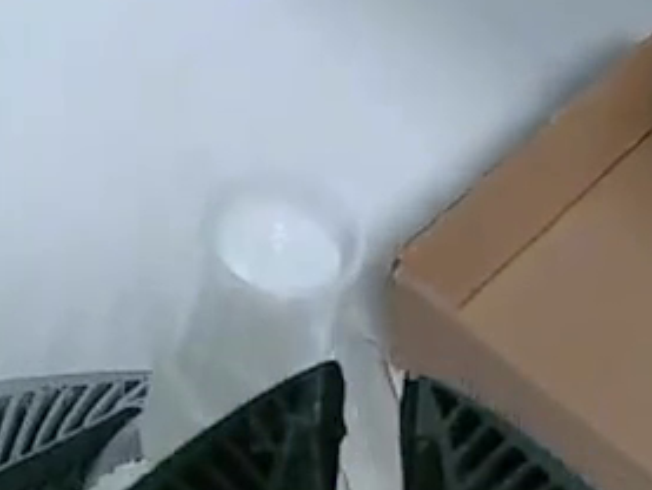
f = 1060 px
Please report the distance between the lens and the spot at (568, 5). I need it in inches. 21.2
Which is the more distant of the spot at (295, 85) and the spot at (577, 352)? spot at (295, 85)
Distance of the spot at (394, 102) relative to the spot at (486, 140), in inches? 1.9
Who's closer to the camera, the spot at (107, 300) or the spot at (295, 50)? spot at (107, 300)
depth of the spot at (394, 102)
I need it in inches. 19.7
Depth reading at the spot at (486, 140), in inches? 18.9
